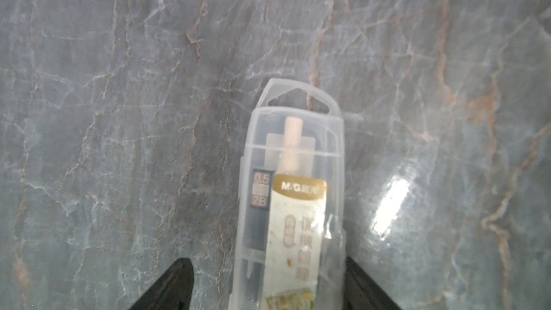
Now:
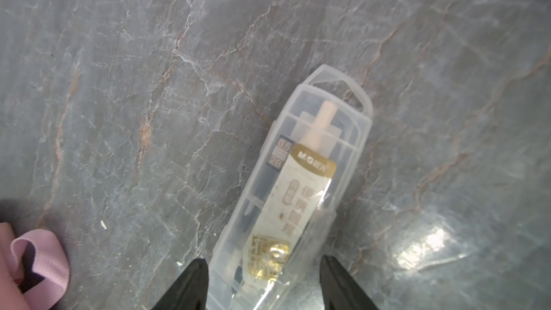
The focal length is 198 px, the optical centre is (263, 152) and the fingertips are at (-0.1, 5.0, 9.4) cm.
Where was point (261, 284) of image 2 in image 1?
out of view
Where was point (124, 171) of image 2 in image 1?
out of view
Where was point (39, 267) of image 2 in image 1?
out of view
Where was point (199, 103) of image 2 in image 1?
[62, 225]
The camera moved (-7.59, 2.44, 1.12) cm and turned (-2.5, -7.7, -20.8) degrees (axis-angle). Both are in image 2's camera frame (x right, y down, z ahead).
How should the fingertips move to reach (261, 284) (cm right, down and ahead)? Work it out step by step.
Match in image 1: out of view, so can't triangulate
Depth by eye ≈ 11.1 cm
Right of the camera ≈ -0.1 cm
Down from the camera ≈ 6.9 cm
From the fingertips = (right, down, depth) − fingertips = (-0.1, 6.9, 11.1) − (-0.1, 5.0, 9.4) = (0.0, 1.9, 1.7) cm
Between the fingers? no
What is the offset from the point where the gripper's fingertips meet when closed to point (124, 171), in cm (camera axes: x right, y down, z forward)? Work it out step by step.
Match in image 1: out of view, so can't triangulate
Depth by eye ≈ 16.0 cm
Right of the camera = (x − centre x) × depth ÷ focal length = (124 − 263) × 16.0 ÷ 198 = -11.2 cm
Down from the camera = (y − centre y) × depth ÷ focal length = (171 − 152) × 16.0 ÷ 198 = 1.5 cm
From the fingertips = (right, down, depth) − fingertips = (-11.2, 1.5, 16.0) − (-0.1, 5.0, 9.4) = (-11.1, -3.5, 6.6) cm
Between the fingers? no
